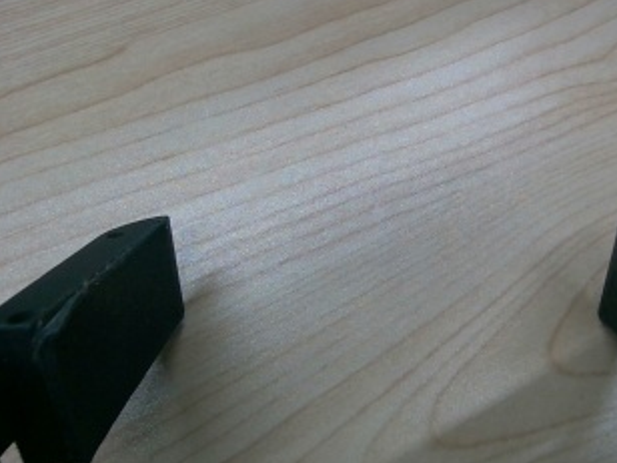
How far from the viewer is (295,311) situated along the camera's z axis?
0.097 meters

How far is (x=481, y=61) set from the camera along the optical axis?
12.2 cm

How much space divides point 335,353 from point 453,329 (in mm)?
26

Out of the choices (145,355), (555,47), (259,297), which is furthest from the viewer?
(555,47)

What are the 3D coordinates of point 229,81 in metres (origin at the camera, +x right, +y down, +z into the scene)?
(-0.022, -0.042, 0.126)

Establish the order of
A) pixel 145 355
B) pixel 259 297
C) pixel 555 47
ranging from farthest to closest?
pixel 555 47 → pixel 259 297 → pixel 145 355

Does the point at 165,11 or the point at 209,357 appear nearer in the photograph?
the point at 209,357

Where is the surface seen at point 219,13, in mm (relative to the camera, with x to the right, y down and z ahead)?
(-27, -67, 137)

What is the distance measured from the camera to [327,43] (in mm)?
129

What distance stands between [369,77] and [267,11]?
4.1 cm

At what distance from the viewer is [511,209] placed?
10.3 cm

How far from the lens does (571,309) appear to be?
92mm

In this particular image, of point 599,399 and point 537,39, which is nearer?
point 599,399

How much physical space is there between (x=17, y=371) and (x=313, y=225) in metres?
0.063

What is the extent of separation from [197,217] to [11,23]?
0.302 feet

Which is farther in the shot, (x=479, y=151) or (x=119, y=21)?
(x=119, y=21)

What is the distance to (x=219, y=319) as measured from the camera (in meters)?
0.098

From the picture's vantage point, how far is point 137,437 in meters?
0.090

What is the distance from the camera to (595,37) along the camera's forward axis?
12.3cm

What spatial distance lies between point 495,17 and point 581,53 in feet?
0.092

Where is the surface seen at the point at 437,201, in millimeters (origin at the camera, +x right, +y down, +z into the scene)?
(32, -7, 105)

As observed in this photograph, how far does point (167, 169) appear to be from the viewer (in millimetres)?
115

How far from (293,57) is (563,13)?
86 millimetres
